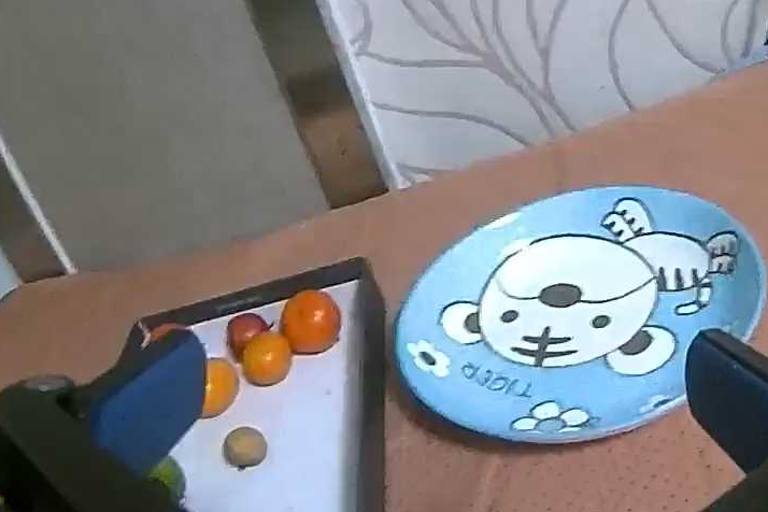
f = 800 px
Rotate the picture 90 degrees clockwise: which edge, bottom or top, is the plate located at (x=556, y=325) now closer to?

Bottom

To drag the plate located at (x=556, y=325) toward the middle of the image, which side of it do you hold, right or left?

Left

